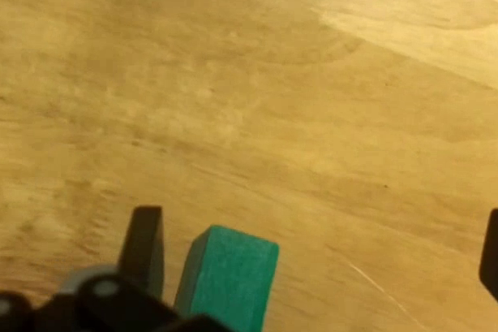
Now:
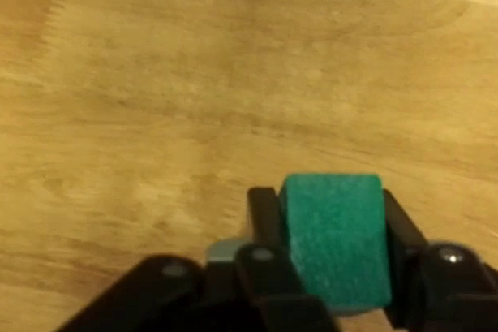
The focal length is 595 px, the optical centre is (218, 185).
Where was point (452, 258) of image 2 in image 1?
on the gripper
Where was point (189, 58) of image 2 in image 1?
[78, 60]
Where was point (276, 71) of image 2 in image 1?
[166, 84]
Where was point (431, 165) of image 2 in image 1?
[303, 194]
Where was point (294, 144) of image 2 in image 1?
[174, 160]
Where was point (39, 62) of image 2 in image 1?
out of view
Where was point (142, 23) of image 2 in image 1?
[33, 17]
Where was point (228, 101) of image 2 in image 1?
[113, 109]
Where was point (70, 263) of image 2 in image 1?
out of view
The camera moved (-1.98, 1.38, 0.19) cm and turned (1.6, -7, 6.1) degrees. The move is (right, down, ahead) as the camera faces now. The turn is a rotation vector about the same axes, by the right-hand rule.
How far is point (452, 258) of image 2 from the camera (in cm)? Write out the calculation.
Match in image 1: it moves with the camera, so can't triangulate
Depth by eye ≈ 12.5 cm
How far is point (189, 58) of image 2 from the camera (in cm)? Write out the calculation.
Match in image 1: (78, 60)
Lens distortion: small
Without the rotation = (78, 60) rotated by (-1.6, 7, -6.1) degrees = (142, 91)
Disparity in x = 142 - 189 = -47 px
Pixels from centre = 142 - 218 = -76 px
Depth = (focal length * move right - pixels from centre * move ahead) / disparity = (595 * (-1.98) - (-76) * 0.19) / (-47) = (-1178.1 - (-14.44)) / (-47) = -1163.66 / (-47) = 24.8 cm
